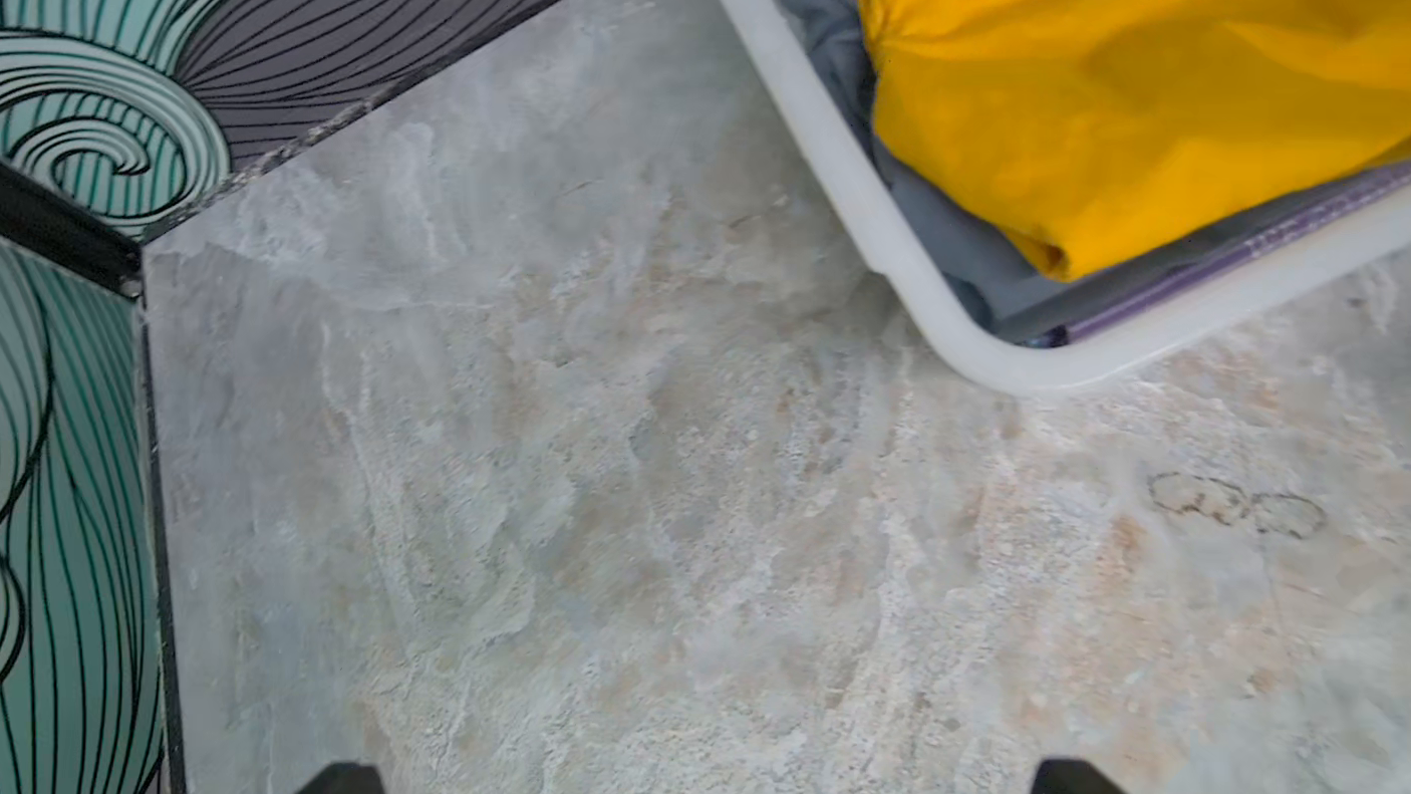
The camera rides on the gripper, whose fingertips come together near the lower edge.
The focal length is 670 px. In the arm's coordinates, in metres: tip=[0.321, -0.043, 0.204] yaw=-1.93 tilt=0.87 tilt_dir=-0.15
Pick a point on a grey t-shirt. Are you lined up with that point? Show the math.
Grey t-shirt: at (838, 28)
Spot straight below the gripper: (824, 722)
Error right in the image ≈ 0.030 m
Error up in the image ≈ 0.269 m
Image right, in the arm's axes = (cos(yaw), sin(yaw)) = (cos(-1.93), sin(-1.93)) = (-0.352, -0.936)
Image up, in the arm's axes = (-sin(yaw), cos(yaw)) = (0.936, -0.352)
Move = error right × image right + error up × image up = 0.030 × (-0.352, -0.936) + 0.269 × (0.936, -0.352) = (0.241, -0.123) m
Target = tip + move = (0.321, -0.043) + (0.241, -0.123) = (0.562, -0.166) m
Length of the move = √(0.241² + (-0.123)²) = 0.271 m
Lined up (within 0.02 m)? 0.271 ≥ 0.02, so no
